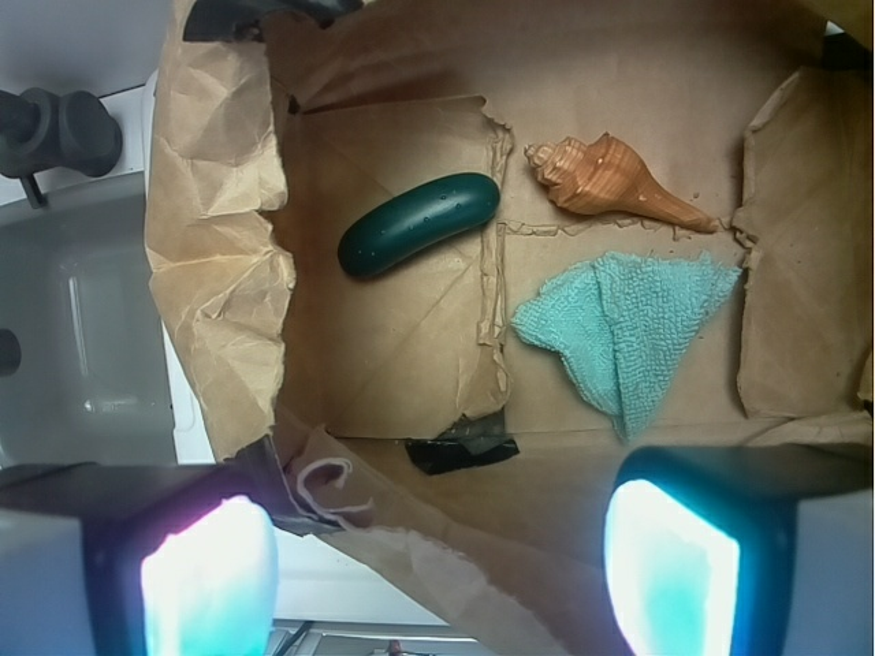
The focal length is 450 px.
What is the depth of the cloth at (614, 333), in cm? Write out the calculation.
Physical size ≈ 6.2 cm
Edges: (570, 379), (687, 259)
Size in pixels = sqrt((687 - 570)^2 + (379 - 259)^2) = 168 px
Depth = focal length * physical size / size in pixels = 450 * 6.2 / 168 = 16.6 cm
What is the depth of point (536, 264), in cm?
19.8
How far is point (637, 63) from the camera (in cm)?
18.1
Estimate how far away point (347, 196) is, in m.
0.204
